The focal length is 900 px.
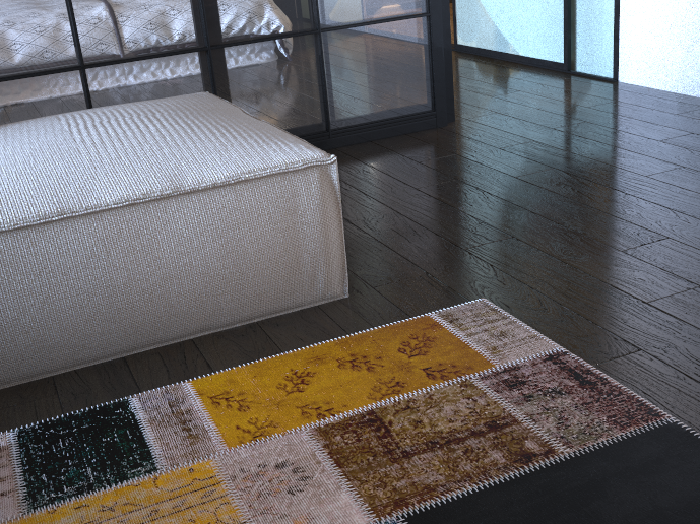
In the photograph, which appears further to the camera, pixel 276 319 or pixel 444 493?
pixel 276 319

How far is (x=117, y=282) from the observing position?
1.84m

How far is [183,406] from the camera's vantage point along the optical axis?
1688 millimetres

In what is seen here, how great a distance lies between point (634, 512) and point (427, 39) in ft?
8.11

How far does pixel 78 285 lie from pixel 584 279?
3.68ft

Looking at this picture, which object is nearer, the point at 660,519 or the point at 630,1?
the point at 660,519

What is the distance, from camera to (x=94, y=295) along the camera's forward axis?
183 cm

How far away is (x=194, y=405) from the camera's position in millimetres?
1687

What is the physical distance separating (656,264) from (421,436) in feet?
2.95

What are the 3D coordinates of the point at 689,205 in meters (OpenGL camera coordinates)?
(0.93, 0.15, -2.48)

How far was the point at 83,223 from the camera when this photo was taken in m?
1.80

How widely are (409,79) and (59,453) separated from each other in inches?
89.8

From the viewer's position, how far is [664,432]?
57.9 inches

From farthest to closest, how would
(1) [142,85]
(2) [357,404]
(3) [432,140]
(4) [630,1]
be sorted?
1. (4) [630,1]
2. (3) [432,140]
3. (1) [142,85]
4. (2) [357,404]

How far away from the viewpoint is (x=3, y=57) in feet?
9.37

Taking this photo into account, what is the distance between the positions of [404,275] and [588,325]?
1.64 ft

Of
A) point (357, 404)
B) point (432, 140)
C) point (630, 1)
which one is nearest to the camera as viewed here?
point (357, 404)

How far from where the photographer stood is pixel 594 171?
285 centimetres

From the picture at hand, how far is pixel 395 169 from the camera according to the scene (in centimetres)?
308

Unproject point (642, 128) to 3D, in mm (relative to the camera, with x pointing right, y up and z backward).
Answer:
(1058, 483, -3274)

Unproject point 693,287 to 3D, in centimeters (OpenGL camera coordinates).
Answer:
(75, -6, -199)

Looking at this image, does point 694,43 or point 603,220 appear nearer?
point 603,220

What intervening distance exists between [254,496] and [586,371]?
0.67 metres
